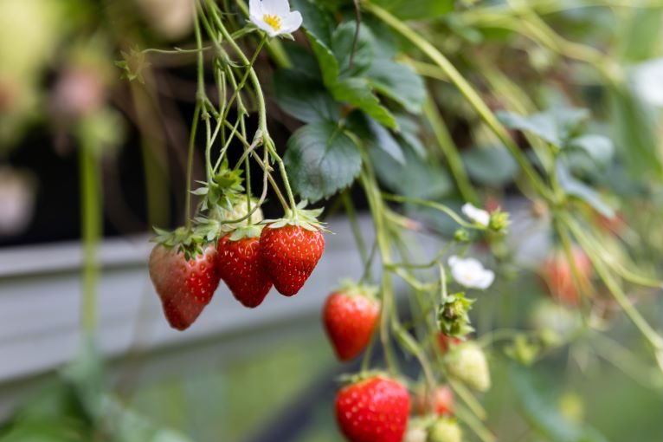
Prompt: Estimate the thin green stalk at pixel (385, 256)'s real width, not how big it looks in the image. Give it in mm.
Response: 3 millimetres

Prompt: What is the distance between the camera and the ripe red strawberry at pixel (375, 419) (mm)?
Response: 433 millimetres

